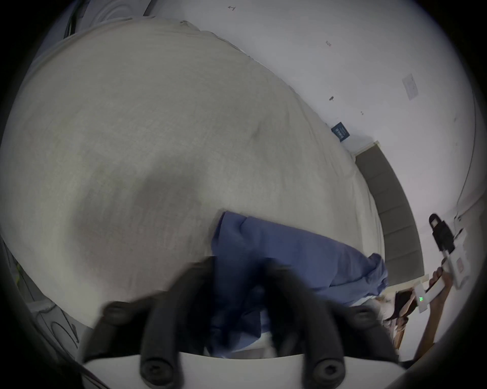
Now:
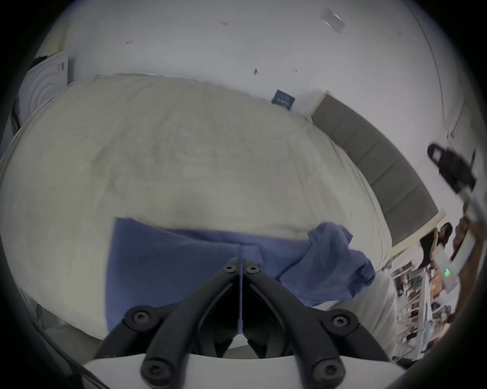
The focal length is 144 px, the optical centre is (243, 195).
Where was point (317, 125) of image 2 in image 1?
[359, 168]
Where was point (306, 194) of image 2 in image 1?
[357, 232]
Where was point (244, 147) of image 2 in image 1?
[336, 181]
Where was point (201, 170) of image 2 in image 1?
[325, 194]
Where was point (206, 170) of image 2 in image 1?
[326, 195]
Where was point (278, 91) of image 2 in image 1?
[340, 123]
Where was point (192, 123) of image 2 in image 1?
[309, 140]
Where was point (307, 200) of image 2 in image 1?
[357, 237]
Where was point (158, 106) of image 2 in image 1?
[278, 101]
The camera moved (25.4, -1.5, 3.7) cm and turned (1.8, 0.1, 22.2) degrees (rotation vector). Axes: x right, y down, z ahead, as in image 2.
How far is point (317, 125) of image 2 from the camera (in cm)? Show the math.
Same point in image 1: (359, 168)
Lens distortion: too large to triangulate
Depth ≈ 96.4 cm
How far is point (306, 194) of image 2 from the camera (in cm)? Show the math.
Same point in image 1: (357, 232)
Lens distortion: too large to triangulate
Depth ≈ 35.8 cm
